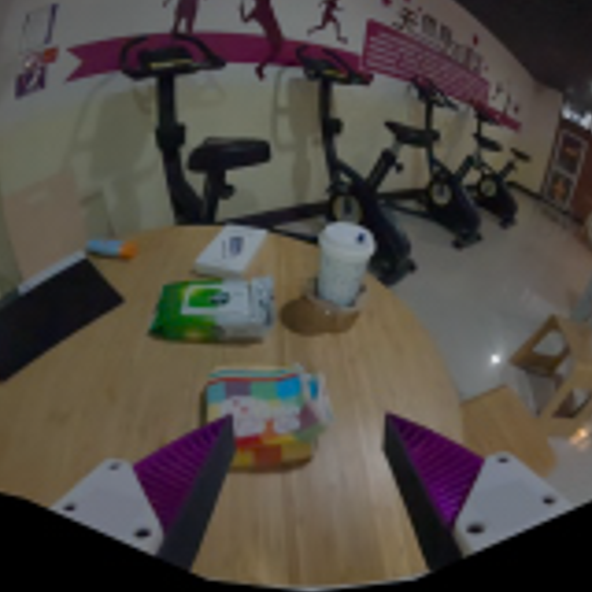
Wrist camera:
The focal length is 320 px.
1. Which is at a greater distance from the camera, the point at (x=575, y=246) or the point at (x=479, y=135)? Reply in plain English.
It would be the point at (x=575, y=246).
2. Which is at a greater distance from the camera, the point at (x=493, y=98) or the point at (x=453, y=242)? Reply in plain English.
It would be the point at (x=493, y=98).
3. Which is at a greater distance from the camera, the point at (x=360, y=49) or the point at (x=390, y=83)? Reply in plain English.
It would be the point at (x=390, y=83).
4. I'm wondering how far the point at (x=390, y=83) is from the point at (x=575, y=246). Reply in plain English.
Roughly 13.2 feet.
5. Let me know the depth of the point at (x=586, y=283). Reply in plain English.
The camera is 9.1 feet from the point at (x=586, y=283).
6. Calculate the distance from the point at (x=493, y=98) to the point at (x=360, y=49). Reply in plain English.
My estimate is 10.2 feet.
